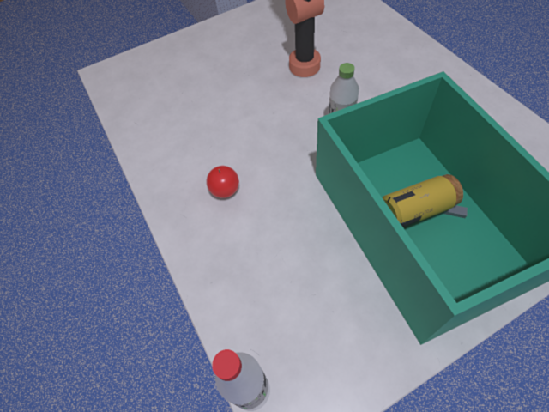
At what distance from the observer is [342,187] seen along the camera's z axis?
0.69m

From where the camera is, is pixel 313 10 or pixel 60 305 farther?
pixel 60 305

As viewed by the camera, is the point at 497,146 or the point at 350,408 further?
the point at 497,146

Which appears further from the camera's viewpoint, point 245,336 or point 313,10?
point 313,10

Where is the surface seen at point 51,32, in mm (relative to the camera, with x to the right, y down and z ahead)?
(-1312, -1020, 2277)

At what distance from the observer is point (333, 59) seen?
101.4 cm

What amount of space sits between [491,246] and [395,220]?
0.883 feet

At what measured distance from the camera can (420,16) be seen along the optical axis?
2.12 m

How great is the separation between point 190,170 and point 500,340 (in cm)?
109.5

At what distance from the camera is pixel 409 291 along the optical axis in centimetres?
59.0

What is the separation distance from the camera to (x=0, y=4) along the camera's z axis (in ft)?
8.12

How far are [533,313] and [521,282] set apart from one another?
3.112 ft

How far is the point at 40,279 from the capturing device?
144.4 centimetres

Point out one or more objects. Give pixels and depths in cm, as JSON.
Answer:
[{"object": "jar", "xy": [425, 199], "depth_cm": 68.4}]

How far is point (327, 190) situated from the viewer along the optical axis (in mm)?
788

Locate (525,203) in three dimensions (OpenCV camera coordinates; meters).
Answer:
(0.414, -0.004, 0.640)

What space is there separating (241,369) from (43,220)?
4.830 ft

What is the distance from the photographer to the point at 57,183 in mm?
1679
